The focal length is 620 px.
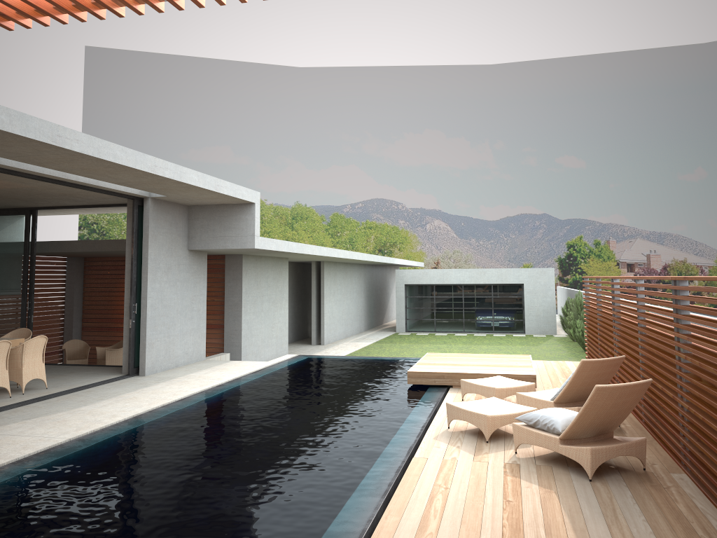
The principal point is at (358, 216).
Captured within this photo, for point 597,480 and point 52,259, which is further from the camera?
point 52,259

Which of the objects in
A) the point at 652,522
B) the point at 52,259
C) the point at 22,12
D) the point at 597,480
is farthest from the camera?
the point at 52,259

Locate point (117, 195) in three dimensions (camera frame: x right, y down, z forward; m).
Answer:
(-4.27, -0.38, 11.00)

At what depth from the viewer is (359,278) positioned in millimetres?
27412

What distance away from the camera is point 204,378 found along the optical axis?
10.9 m

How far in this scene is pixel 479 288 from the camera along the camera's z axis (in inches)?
1058

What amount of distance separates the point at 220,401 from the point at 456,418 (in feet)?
12.0

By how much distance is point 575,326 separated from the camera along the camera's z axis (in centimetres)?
2119

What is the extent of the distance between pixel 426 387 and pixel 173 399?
388 centimetres

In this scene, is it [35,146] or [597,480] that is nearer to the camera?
[597,480]

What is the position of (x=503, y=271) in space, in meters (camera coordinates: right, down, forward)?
(6.21, 2.33, 26.56)

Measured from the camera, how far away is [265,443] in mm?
6603

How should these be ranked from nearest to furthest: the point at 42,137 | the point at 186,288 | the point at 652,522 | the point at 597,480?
1. the point at 652,522
2. the point at 597,480
3. the point at 42,137
4. the point at 186,288

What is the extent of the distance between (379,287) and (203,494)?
26527mm

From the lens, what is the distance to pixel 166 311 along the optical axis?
12.0 m

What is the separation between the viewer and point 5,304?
12977 mm

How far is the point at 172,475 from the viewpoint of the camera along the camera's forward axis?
5.57 m

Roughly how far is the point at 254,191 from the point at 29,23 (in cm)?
929

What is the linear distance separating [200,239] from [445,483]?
8.67 meters

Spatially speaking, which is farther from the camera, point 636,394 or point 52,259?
point 52,259

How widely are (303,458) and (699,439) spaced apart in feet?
11.6

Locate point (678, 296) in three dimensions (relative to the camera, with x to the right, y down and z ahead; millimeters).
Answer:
(2859, 710, 5522)

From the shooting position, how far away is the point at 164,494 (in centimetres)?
508
